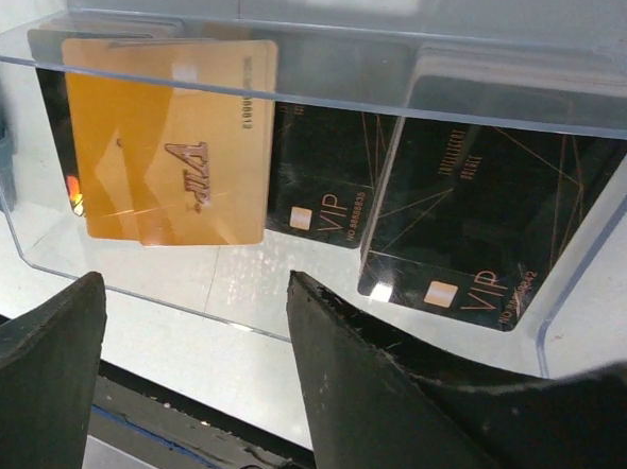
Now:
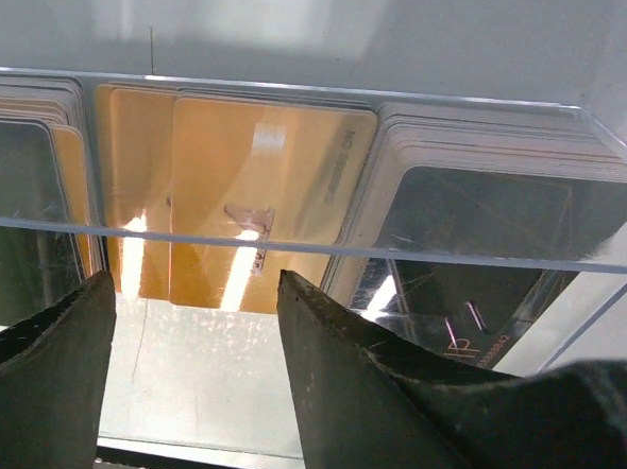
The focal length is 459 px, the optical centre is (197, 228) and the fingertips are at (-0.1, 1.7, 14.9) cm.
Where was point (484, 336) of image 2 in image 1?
[509, 274]
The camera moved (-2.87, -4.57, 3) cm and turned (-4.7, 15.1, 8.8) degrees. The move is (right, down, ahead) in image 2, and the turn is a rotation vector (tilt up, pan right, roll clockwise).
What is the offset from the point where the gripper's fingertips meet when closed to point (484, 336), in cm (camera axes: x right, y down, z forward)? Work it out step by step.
In image 1: (509, 274)
Lens distortion: small
Corrected for the turn = (509, 274) rotated by (4.7, -15.1, -8.8) degrees = (356, 199)
Parallax in y = 199 - 336 = -137 px
Pixels from centre = 199 - 228 = -29 px
Depth = (focal length * move down - pixels from centre * move ahead) / parallax = (459 * (-4.57) - (-29) * 3) / (-137) = (-2097.63 - (-87)) / (-137) = -2010.63 / (-137) = 14.7 cm
Right of the camera = (x - centre x) * depth / focal length = (484 - 197) * 14.7 / 459 = 9.2 cm
Down from the camera = (y - centre y) * depth / focal length = (336 - 228) * 14.7 / 459 = 3.5 cm
Offset = (right, down, depth) - fingertips = (9.2, 3.5, 14.7) - (-0.1, 1.7, 14.9) = (9.3, 1.8, -0.2) cm
If I closed now, would that point be between the fingertips? no
